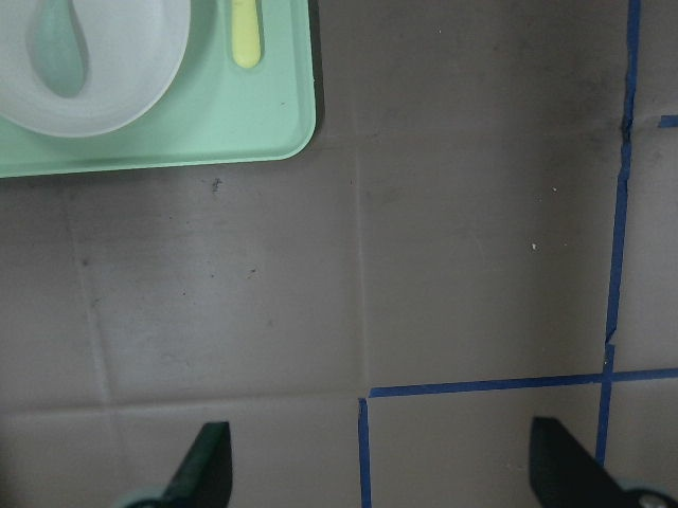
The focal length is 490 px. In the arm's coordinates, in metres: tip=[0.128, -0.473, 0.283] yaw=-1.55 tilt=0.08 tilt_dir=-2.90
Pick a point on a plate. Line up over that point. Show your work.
Plate: at (118, 64)
Where the gripper would land: (351, 263)
Offset right in the image ≈ -0.183 m
Offset up in the image ≈ 0.172 m
Image right, in the arm's axes = (cos(yaw), sin(yaw)) = (cos(-1.55), sin(-1.55)) = (0.021, -1.000)
Image up, in the arm's axes = (-sin(yaw), cos(yaw)) = (1.000, 0.021)
Move = offset right * image right + offset up * image up = -0.183 * (0.021, -1.000) + 0.172 * (1.000, 0.021) = (0.168, 0.187) m
New position = tip + move = (0.128, -0.473) + (0.168, 0.187) = (0.296, -0.286) m
Length of the move = sqrt(0.168^2 + 0.187^2) = 0.251 m
Already lined up (within 0.02 m)? 0.251 >= 0.02, so no
